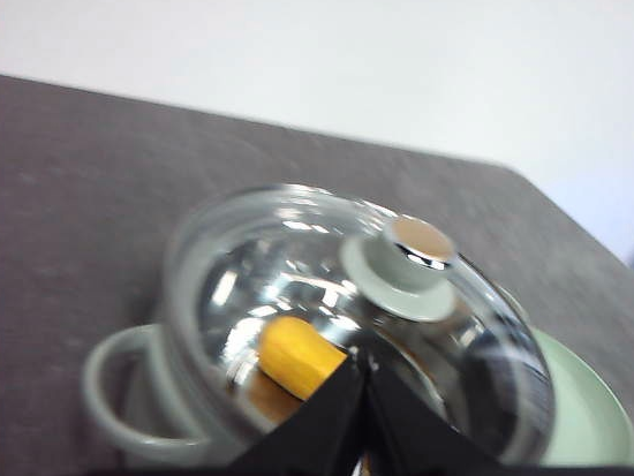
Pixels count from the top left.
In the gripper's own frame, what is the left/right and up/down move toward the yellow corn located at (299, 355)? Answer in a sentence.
You'd move 42 millimetres to the left and 106 millimetres down.
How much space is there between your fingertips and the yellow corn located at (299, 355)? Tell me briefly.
Something like 216 millimetres.
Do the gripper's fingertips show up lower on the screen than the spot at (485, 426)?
No.
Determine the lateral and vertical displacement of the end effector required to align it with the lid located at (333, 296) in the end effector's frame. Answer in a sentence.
In the end effector's frame, pointing the fingers straight at the lid located at (333, 296) calls for a shift of 22 millimetres to the left and 89 millimetres down.
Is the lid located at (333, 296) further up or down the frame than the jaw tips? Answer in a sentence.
In the frame, the lid located at (333, 296) appears further up.
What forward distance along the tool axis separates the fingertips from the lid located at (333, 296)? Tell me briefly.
Roughly 239 millimetres ahead of the tips.
